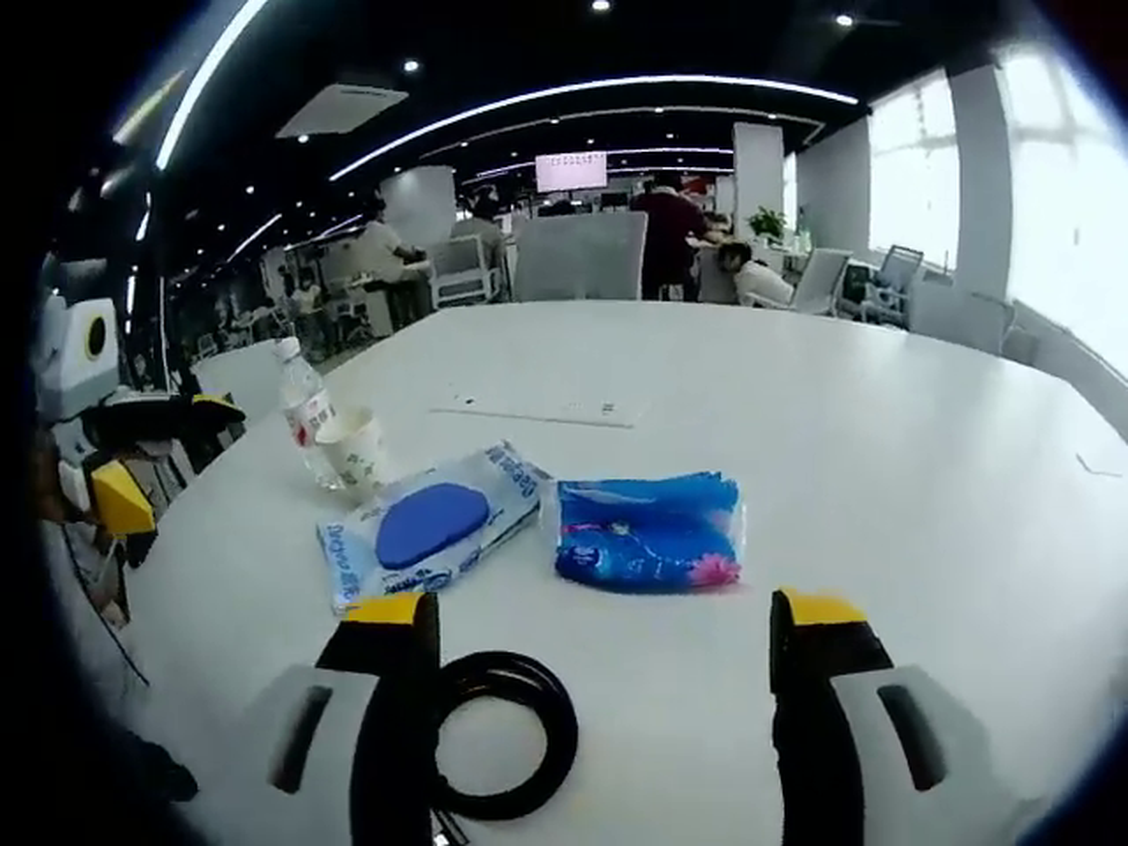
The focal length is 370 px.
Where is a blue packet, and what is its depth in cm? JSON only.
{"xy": [649, 529], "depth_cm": 26.8}
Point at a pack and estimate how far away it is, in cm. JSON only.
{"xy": [432, 524], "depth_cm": 30.0}
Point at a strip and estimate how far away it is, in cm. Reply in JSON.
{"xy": [538, 409], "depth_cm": 48.9}
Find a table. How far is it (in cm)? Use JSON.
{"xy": [846, 406], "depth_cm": 45.3}
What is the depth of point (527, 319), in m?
0.905
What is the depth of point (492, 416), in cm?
48.5
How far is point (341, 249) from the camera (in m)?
3.870
